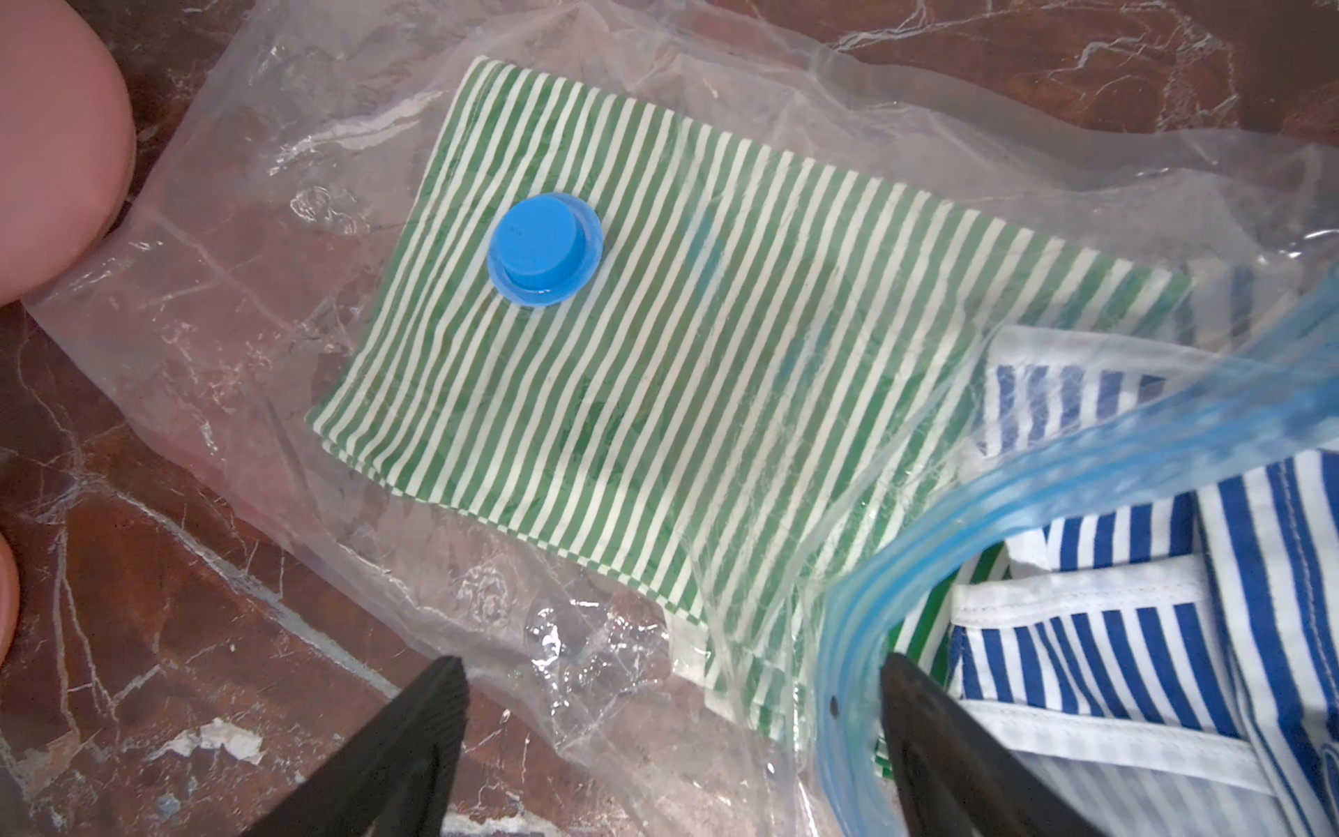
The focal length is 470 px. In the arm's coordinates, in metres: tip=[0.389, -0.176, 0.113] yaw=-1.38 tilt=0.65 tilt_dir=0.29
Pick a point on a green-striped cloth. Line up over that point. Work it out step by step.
Green-striped cloth: at (653, 425)
Spot straight below the gripper: (683, 592)
Offset right in the image ≈ -0.013 m
Offset up in the image ≈ 0.065 m
Image right, in the arm's axes = (cos(yaw), sin(yaw)) = (cos(-1.38), sin(-1.38)) = (0.190, -0.982)
Image up, in the arm's axes = (-sin(yaw), cos(yaw)) = (0.982, 0.190)
Move = offset right · image right + offset up · image up = -0.013 · (0.190, -0.982) + 0.065 · (0.982, 0.190) = (0.061, 0.025) m
New position = tip + move = (0.389, -0.176) + (0.061, 0.025) = (0.450, -0.151) m
Length of the move = √(0.061² + 0.025²) = 0.066 m
Lined up before moving (within 0.02 m)? 0.066 ≥ 0.02, so no
